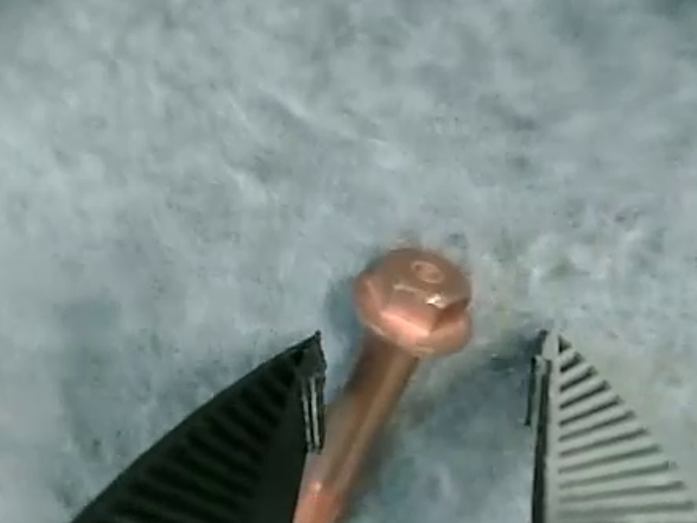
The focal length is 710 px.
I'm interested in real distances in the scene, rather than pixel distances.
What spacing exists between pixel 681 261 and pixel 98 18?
0.103 metres

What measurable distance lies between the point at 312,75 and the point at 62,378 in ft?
0.268

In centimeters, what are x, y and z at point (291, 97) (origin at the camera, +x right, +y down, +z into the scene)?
(-0.9, -2.7, 11.7)

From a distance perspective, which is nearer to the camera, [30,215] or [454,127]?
[454,127]

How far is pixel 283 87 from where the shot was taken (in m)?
0.117

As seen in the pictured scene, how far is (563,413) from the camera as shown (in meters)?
0.100

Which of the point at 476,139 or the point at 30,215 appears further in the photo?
the point at 30,215

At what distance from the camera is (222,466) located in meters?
0.098

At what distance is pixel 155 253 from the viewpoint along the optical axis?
13.3 cm

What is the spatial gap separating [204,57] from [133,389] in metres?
0.068

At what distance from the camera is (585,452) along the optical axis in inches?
3.65

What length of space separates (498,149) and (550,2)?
23 mm

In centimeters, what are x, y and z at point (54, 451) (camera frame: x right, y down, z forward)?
(-6.3, 4.0, 15.5)

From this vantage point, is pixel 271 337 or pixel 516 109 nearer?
pixel 516 109

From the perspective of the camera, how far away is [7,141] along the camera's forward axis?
0.131 metres

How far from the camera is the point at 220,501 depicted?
0.092 m

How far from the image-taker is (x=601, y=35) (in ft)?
0.343

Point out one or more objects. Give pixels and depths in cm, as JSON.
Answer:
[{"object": "copper bolt", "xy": [375, 395], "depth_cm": 12.6}, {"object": "grey bench", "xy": [98, 112], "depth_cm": 12.6}]
